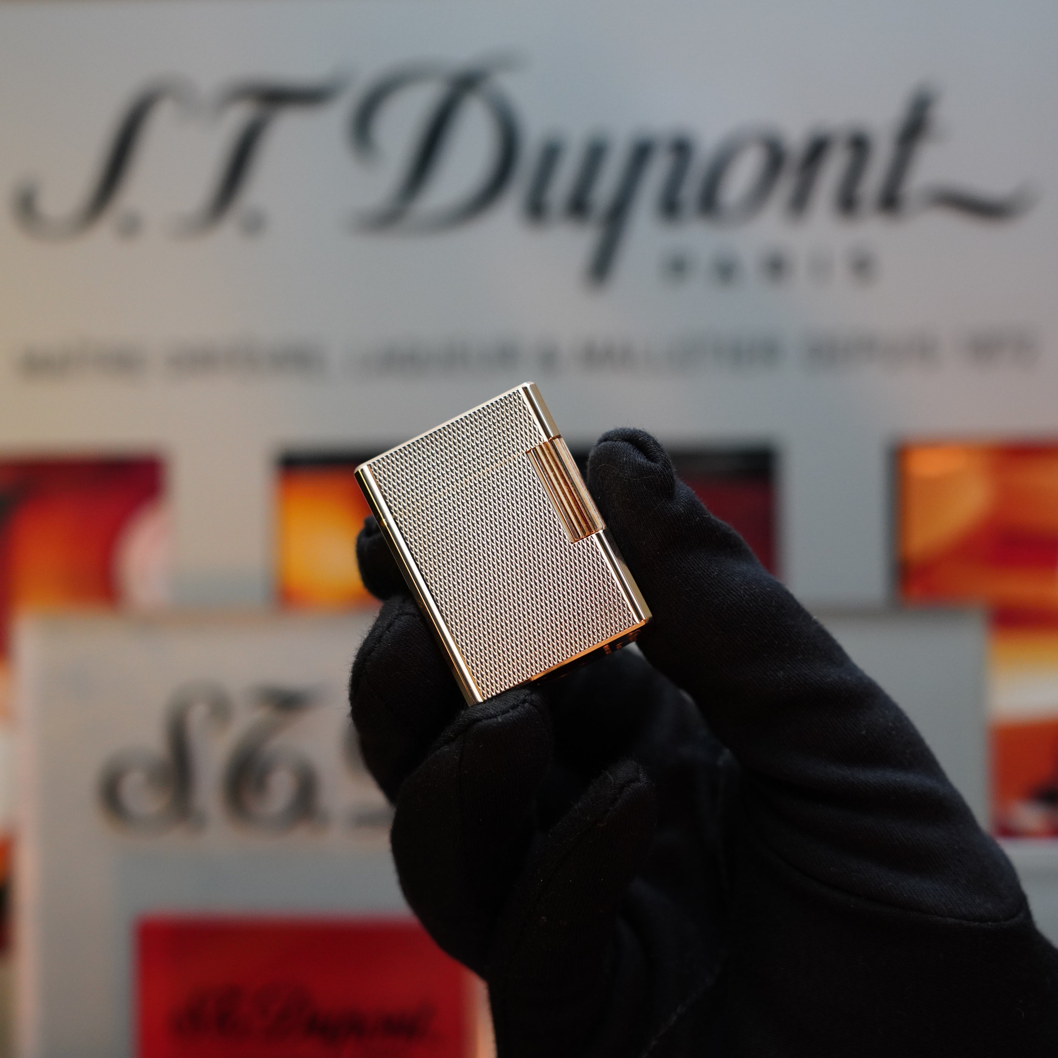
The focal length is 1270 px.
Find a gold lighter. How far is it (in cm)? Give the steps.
Location: (503, 544)
Edge pixels: (436, 426), (566, 664)
Size in pixels = sqrt((566 - 436)^2 + (664 - 426)^2) = 271 px
Real size: about 4.7 cm
Depth = focal length * real size / size in pixels = 1270 * 4.7 / 271 = 22.0 cm
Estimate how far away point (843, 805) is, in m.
0.23
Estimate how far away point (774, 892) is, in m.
0.24
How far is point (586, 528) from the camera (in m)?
0.22
